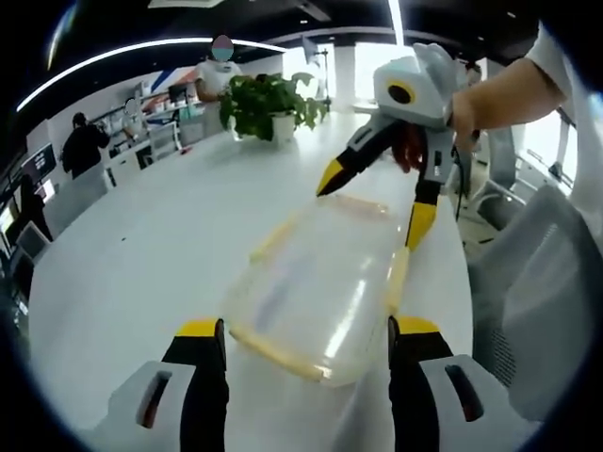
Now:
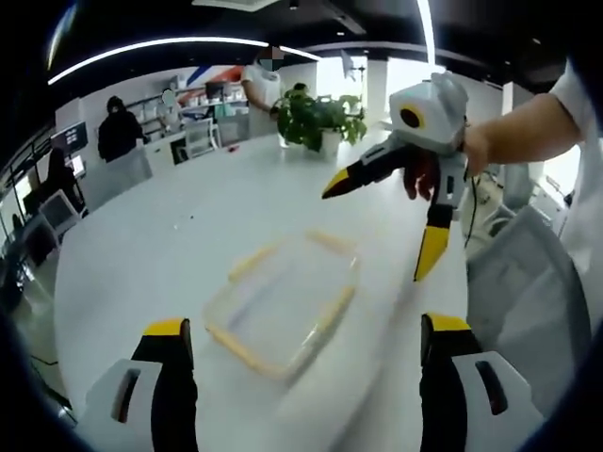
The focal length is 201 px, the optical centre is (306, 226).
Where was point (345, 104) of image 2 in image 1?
[298, 83]
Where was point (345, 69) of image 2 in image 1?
[307, 54]
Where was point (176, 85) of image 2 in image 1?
[141, 92]
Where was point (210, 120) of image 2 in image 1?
[174, 123]
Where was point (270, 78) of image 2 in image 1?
[224, 70]
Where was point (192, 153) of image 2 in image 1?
[158, 158]
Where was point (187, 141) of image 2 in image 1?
[153, 148]
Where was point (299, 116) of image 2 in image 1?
[243, 102]
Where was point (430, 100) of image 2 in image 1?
moved
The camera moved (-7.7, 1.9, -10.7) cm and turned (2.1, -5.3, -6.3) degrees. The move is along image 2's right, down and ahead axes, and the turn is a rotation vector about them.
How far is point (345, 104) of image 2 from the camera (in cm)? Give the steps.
In image 1: (298, 83)
Lens distortion: too large to triangulate
Depth by eye: about 69.9 cm
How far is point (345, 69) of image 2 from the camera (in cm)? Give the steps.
In image 1: (307, 54)
Lens distortion: too large to triangulate
Depth by eye: about 155.2 cm
